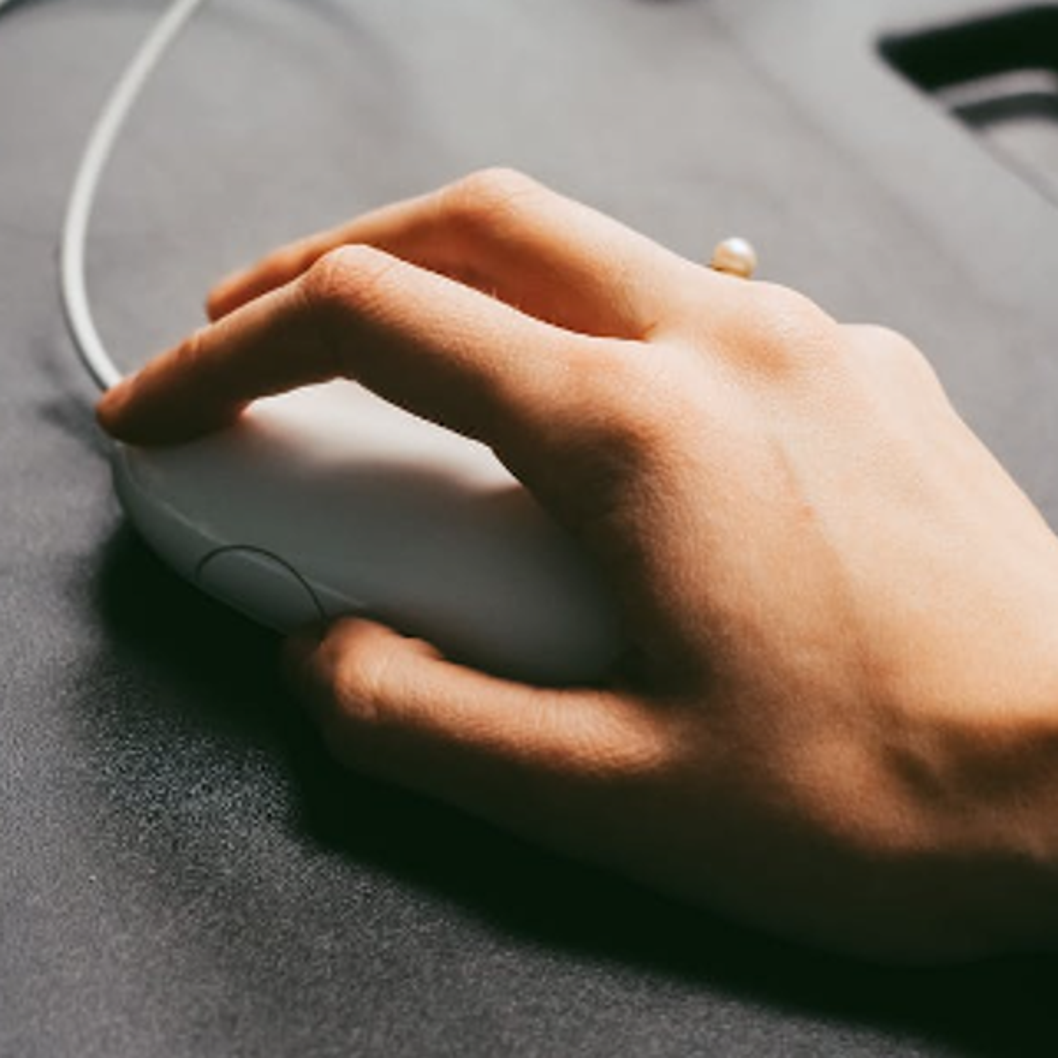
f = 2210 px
What is the direct line distance between the mouse button at [260, 588] and the white computer mouse at [374, 533]? [centimeters] Leave out the unit.
Answer:
2.5
How far does the camera sit from the mouse button at [260, 588]? [centimeters] Leave out the unit.
Answer:
37.6
